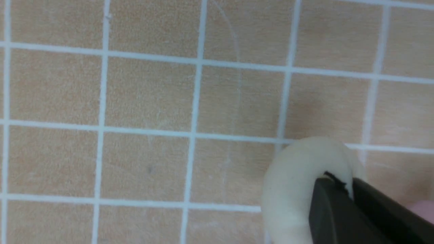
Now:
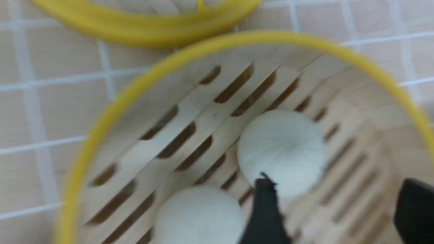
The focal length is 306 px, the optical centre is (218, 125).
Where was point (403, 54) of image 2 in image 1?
out of view
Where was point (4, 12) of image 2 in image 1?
out of view
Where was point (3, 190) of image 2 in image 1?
[377, 117]
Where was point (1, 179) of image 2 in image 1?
[380, 103]
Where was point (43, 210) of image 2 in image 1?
[412, 152]
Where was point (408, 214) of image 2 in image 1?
on the gripper
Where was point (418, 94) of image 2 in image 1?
out of view
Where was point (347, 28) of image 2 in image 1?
out of view
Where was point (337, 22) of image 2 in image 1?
out of view
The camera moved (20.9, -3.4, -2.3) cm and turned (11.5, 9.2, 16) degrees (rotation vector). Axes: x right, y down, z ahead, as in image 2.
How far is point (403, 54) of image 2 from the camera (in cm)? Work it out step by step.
Match in image 1: out of view, so can't triangulate
Depth by eye ≈ 30.8 cm
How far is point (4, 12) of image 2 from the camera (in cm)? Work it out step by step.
Match in image 1: out of view, so can't triangulate
Depth by eye ≈ 21.9 cm
